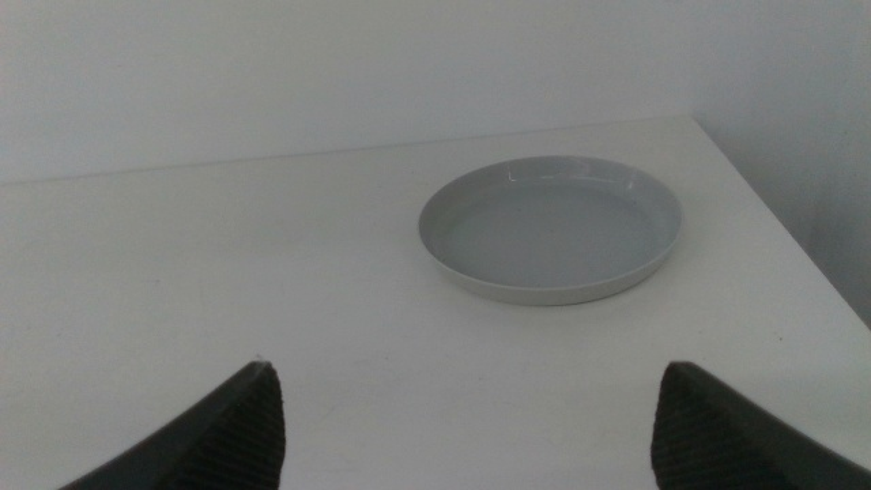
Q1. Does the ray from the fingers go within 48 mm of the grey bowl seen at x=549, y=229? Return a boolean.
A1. False

